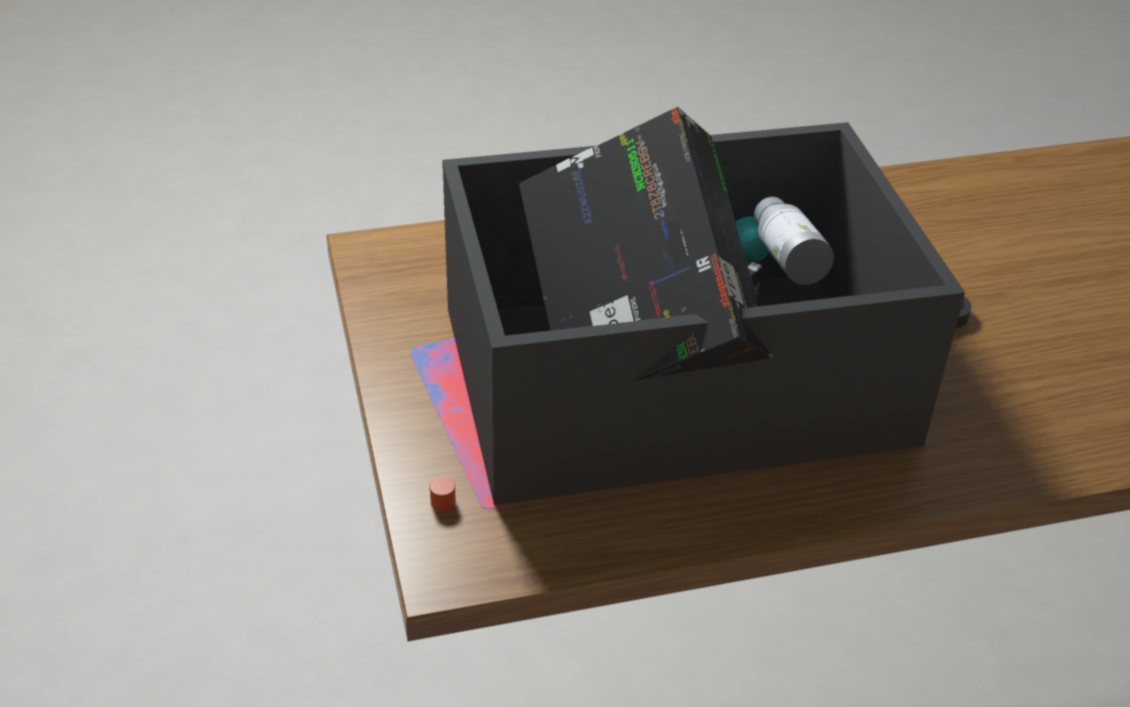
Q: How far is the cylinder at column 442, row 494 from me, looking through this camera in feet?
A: about 3.7 feet
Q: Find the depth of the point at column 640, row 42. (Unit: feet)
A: about 10.6 feet
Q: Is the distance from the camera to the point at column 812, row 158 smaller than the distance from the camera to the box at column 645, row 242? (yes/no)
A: no
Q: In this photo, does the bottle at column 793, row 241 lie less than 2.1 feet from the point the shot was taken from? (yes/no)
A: no
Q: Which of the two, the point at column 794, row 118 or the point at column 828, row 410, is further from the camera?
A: the point at column 794, row 118
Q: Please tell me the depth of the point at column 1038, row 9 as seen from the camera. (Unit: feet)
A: about 11.2 feet
